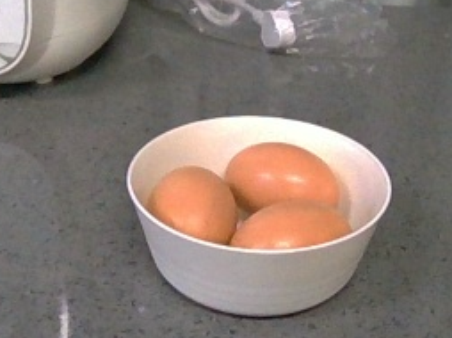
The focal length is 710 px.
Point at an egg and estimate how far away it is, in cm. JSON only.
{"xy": [191, 198], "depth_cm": 31.5}
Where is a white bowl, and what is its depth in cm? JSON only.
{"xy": [226, 278], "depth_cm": 29.1}
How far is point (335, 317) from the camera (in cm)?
31.2
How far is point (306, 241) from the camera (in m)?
0.29
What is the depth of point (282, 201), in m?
0.34
